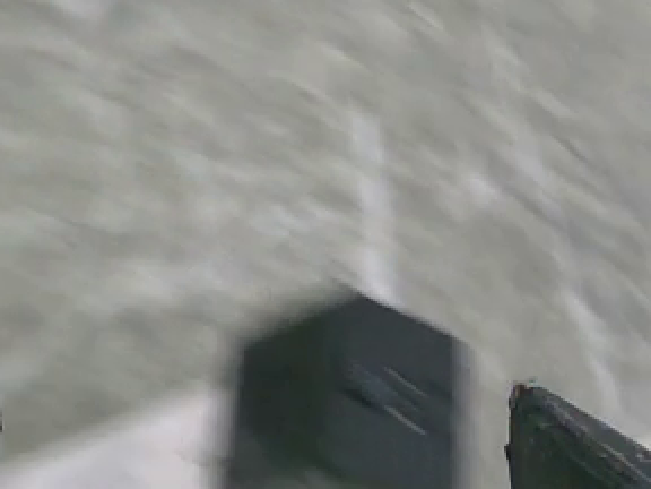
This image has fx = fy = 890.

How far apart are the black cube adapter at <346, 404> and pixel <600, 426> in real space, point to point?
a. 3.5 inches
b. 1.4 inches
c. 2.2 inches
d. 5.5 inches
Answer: d. 5.5 inches
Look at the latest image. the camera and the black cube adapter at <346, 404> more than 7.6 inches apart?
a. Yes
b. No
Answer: a. Yes
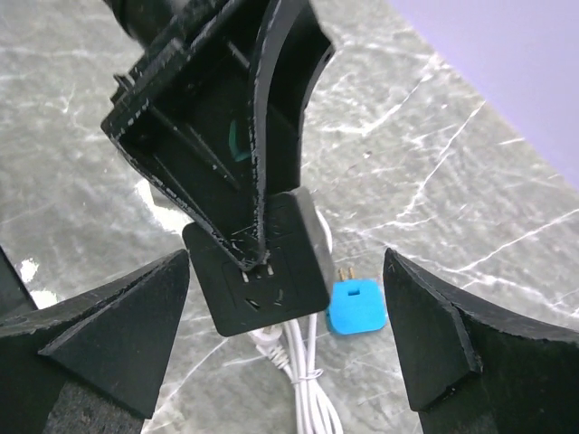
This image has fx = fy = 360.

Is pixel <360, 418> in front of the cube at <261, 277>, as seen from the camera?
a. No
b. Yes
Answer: a. No
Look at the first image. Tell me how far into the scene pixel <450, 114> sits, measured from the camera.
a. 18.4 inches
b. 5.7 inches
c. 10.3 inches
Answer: a. 18.4 inches
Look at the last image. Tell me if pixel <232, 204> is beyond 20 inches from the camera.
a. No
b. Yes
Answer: a. No
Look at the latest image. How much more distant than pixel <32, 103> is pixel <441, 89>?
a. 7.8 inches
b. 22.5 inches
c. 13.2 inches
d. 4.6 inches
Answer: a. 7.8 inches
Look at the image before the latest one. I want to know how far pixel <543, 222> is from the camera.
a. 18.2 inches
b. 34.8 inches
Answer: a. 18.2 inches
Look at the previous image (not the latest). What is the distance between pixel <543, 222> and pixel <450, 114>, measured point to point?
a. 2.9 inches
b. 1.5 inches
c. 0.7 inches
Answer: a. 2.9 inches
